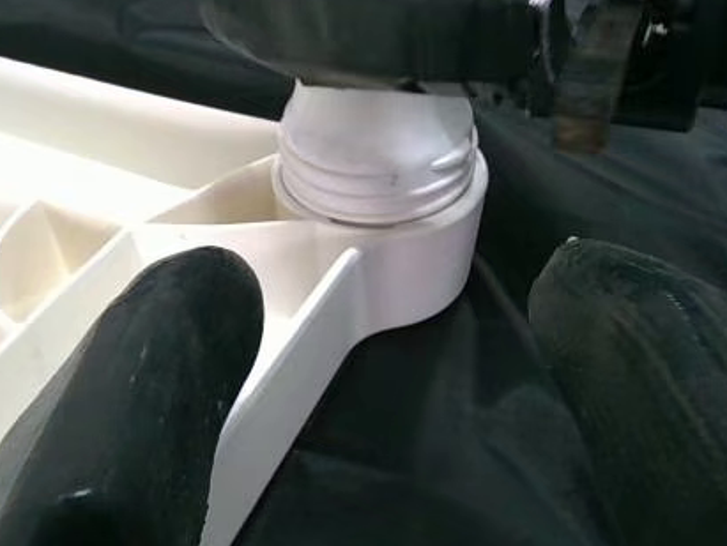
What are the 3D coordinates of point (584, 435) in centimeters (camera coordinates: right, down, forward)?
(2.5, 1.9, 8.5)

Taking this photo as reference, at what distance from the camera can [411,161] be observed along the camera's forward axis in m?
0.18

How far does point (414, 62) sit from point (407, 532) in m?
0.10

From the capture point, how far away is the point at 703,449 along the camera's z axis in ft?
0.21

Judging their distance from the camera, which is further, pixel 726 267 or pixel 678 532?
pixel 726 267

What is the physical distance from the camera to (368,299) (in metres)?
0.20

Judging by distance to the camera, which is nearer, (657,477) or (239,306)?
(657,477)

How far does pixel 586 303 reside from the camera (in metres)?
0.09

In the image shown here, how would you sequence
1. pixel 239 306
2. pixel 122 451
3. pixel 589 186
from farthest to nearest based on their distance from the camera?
pixel 589 186
pixel 239 306
pixel 122 451

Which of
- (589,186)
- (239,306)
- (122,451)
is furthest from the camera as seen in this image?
(589,186)

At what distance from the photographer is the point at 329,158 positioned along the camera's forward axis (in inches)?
7.08

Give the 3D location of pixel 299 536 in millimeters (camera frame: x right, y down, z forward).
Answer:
(-14, 57, 157)

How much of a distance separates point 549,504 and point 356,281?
0.227ft

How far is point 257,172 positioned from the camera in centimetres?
20.9

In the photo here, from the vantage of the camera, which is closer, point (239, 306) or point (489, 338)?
point (239, 306)

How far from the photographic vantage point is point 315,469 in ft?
0.56

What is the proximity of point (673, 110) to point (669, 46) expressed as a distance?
12 mm

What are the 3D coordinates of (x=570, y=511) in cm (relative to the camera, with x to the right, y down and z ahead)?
(4.5, 5.2, 16.3)

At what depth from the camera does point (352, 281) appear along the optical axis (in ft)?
0.61

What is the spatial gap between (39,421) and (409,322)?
5.86 inches

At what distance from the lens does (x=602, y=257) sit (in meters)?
0.09

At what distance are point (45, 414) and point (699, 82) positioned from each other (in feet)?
0.37

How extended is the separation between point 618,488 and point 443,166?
119 mm
